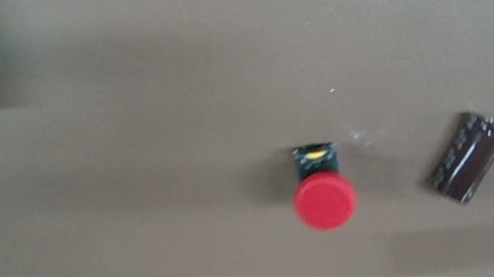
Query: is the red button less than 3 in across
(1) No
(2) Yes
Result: 2
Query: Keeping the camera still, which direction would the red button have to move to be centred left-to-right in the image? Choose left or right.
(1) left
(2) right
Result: 1
